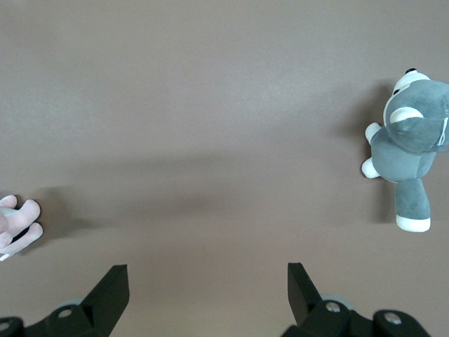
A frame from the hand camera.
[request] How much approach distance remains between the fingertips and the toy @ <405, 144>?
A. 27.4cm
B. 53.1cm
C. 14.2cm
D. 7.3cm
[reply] A.
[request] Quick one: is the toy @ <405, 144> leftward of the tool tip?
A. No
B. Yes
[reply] A.
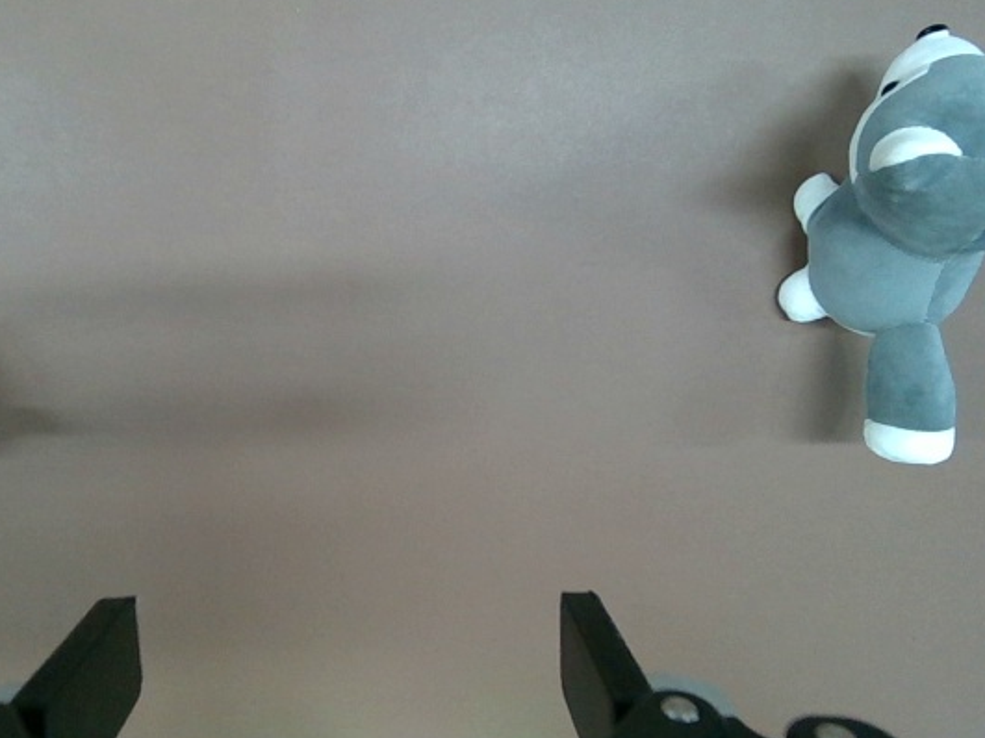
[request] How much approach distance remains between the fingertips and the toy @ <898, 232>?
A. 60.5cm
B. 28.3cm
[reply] B.
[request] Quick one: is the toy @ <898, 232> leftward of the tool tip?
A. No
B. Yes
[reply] A.
